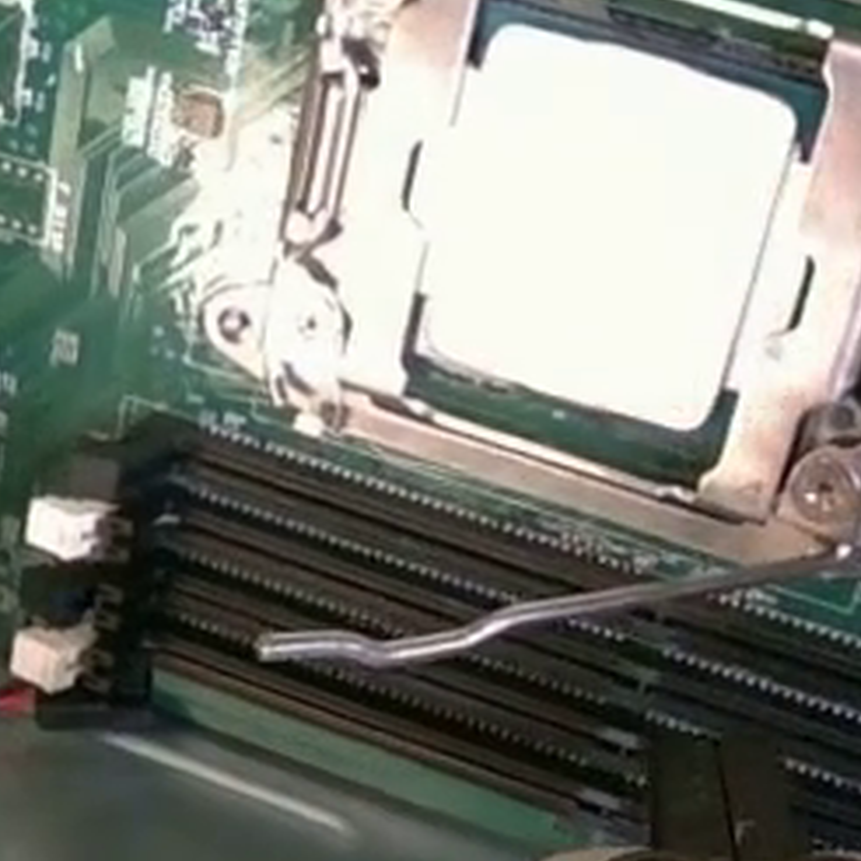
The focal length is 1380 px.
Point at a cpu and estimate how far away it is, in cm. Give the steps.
Pixel: (600, 222)
Opposite edges: (540, 390), (650, 54)
Size in pixels = sqrt((650 - 540)**2 + (390 - 54)**2) = 354 px
Physical size ~ 4.3 cm
Depth = focal length * physical size / size in pixels = 1380 * 4.3 / 354 = 16.8 cm
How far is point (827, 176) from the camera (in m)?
0.158
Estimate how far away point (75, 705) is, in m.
0.195
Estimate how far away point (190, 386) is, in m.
0.193
